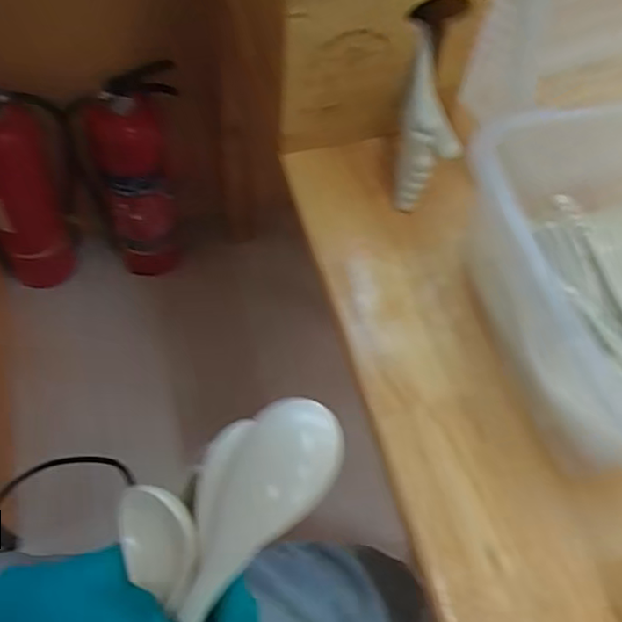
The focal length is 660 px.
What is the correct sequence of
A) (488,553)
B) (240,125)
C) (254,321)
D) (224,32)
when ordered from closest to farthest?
(488,553), (224,32), (240,125), (254,321)

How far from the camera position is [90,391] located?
4.521 ft

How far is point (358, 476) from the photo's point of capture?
4.127 feet

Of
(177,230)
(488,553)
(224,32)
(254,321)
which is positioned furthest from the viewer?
(254,321)

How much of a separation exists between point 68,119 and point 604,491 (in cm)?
96.6

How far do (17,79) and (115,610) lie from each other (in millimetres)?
1178

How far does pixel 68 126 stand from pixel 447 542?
0.937m

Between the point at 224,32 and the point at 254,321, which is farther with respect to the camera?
the point at 254,321

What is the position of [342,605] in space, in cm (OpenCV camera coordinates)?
(2.2, 21.0, 46.7)

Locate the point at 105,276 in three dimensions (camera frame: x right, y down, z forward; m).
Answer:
(-0.416, -0.070, 1.330)

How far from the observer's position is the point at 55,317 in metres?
1.332

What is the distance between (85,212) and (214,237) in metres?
0.243

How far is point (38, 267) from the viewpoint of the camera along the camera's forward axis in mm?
1255

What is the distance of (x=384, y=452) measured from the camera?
0.433 m

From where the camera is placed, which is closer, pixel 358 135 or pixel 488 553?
pixel 488 553

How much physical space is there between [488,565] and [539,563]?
3.2 centimetres

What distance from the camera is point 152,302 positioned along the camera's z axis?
1356mm

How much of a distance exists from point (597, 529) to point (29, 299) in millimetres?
1170

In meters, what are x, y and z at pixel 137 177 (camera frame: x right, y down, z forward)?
(-0.294, -0.225, 1.111)

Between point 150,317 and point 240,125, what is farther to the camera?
point 150,317

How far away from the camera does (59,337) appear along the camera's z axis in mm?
1339

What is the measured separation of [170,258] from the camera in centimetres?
129.5

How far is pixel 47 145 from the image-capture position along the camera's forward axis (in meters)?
1.048
